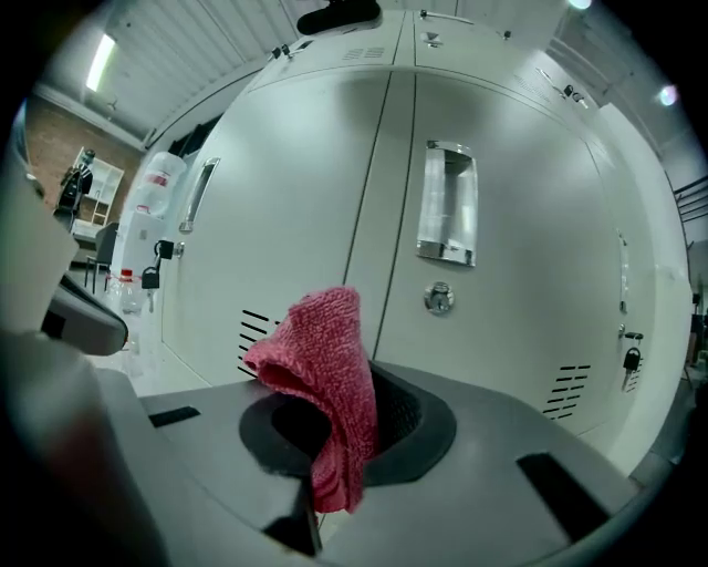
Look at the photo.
Say how far the metal handle at (x=447, y=204) is from the round lock at (x=439, y=296). In meters, please. Reply in plain English.
Roughly 0.070 m.
Find the distance between the round lock at (x=439, y=296) and the camera. In meters, please. Reply in plain English.
0.109 m.
Tell me how far into the scene the point at (x=254, y=271) sits, measured from the camera. In meters, please. Reply in plain English.
I'd say 0.135 m.
